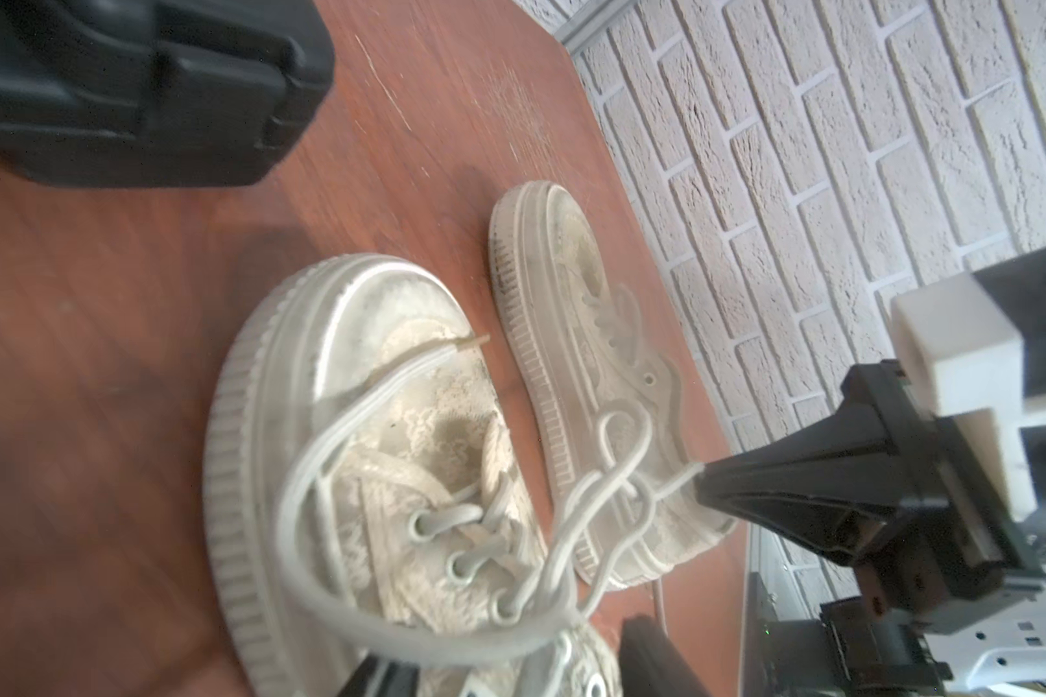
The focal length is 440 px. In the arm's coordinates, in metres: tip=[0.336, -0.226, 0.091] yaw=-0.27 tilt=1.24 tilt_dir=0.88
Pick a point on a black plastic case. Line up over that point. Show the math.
Black plastic case: pixel (120, 85)
Spot straight below the gripper: (503, 635)
Error right in the picture ≈ -0.103 m
Error up in the picture ≈ 0.092 m
Picture right, in the arm's axes = (cos(yaw), sin(yaw)) = (cos(-0.27), sin(-0.27)) = (0.964, -0.267)
Picture up, in the arm's axes = (-sin(yaw), cos(yaw)) = (0.267, 0.964)
Move = error right * picture right + error up * picture up = -0.103 * (0.964, -0.267) + 0.092 * (0.267, 0.964) = (-0.075, 0.116) m
Goal = tip + move = (0.336, -0.226) + (-0.075, 0.116) = (0.261, -0.110) m
Distance to move = sqrt((-0.075)^2 + 0.116^2) = 0.138 m
Lined up already (within 0.02 m)? 0.138 >= 0.02, so no
